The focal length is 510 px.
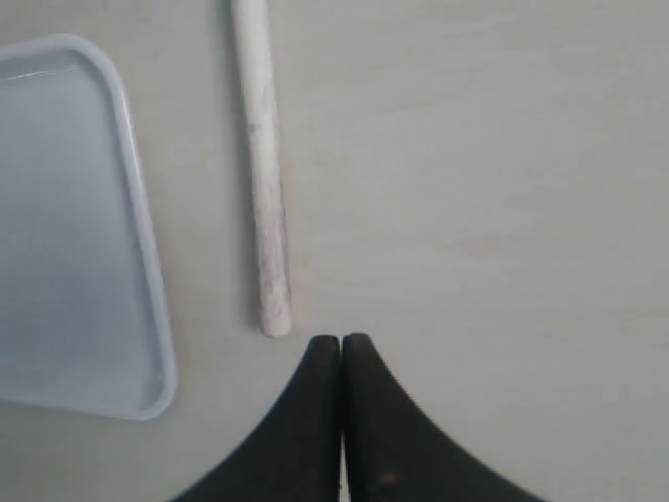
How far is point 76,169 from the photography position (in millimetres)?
258

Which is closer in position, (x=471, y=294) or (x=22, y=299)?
(x=471, y=294)

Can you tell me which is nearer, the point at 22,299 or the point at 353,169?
the point at 353,169

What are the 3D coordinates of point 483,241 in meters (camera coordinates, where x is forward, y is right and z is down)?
(0.202, 0.059, 0.004)

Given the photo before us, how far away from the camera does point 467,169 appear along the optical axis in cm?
19.8

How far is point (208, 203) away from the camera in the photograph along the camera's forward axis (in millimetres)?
239

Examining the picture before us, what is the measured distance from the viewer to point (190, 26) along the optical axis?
0.222 metres

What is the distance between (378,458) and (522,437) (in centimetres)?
17.1

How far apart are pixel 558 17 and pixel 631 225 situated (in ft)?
0.252

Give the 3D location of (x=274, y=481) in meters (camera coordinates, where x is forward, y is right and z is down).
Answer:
(0.065, -0.007, 0.031)

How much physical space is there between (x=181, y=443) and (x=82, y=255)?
4.44 inches

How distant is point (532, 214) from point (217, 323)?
6.00 inches

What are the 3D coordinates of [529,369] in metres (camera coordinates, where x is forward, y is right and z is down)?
(0.207, 0.078, 0.056)

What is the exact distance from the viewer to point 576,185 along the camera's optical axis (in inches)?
7.36

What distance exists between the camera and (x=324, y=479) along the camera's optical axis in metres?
0.065

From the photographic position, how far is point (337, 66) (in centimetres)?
20.5

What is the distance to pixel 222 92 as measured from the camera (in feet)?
0.736

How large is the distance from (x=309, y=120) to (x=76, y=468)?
255 millimetres

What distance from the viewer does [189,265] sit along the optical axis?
250mm

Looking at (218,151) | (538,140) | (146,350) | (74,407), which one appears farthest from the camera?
(74,407)

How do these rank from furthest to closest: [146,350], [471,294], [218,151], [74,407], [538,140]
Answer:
[74,407] > [146,350] > [218,151] > [471,294] > [538,140]

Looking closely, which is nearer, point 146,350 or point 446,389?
point 446,389

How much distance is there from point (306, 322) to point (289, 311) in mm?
11
